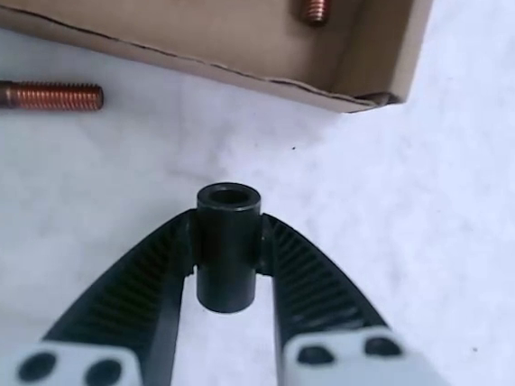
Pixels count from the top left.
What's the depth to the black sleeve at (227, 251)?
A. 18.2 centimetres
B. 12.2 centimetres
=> B
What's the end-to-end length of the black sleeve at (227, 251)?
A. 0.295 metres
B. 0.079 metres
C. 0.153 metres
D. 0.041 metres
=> D
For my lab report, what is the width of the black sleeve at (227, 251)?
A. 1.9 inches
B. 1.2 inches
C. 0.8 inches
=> C
